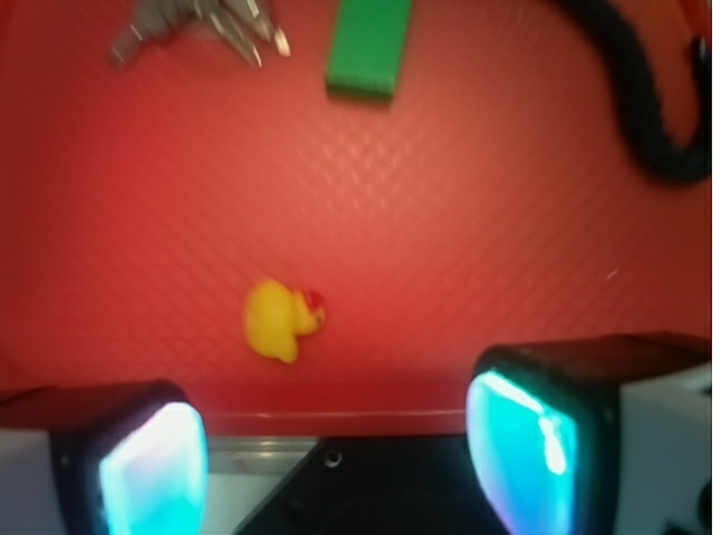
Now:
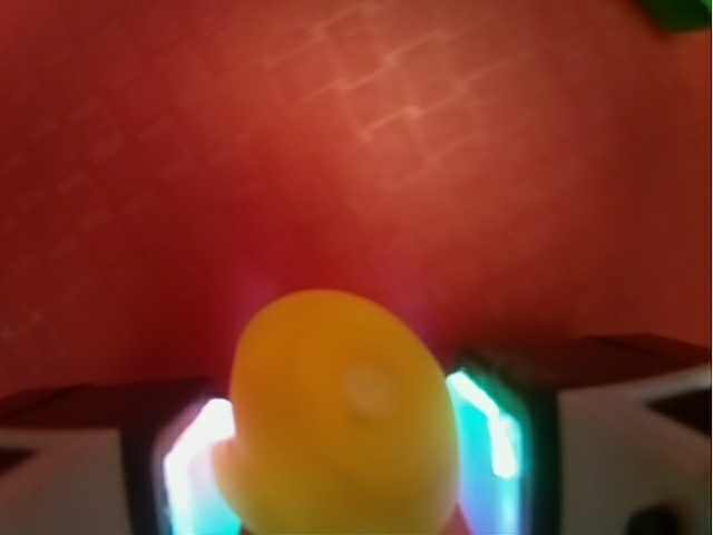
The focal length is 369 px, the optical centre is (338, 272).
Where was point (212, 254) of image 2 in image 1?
[248, 268]
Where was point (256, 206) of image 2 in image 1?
[259, 242]
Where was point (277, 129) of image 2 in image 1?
[257, 209]
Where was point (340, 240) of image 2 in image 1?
[297, 242]
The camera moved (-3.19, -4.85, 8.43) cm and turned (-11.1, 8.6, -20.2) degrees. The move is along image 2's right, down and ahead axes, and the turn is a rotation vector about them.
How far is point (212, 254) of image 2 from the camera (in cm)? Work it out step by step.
In image 1: (248, 268)
Lens distortion: small
Without the rotation = (248, 268) rotated by (11.1, -8.6, 20.2) degrees = (205, 151)
Parallax in y = 151 - 254 = -103 px
Pixels from centre = 151 - 272 = -121 px
Depth = (focal length * move down - pixels from centre * move ahead) / parallax = (369 * (-4.85) - (-121) * 8.43) / (-103) = (-1789.65 - (-1020.03)) / (-103) = -769.62 / (-103) = 7.5 cm
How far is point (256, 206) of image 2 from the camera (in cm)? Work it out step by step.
In image 1: (259, 242)
Lens distortion: small
Without the rotation = (259, 242) rotated by (11.1, -8.6, 20.2) degrees = (225, 128)
Parallax in y = 128 - 206 = -78 px
Pixels from centre = 128 - 272 = -144 px
Depth = (focal length * move down - pixels from centre * move ahead) / parallax = (369 * (-4.85) - (-144) * 8.43) / (-78) = (-1789.65 - (-1213.92)) / (-78) = -575.73 / (-78) = 7.4 cm
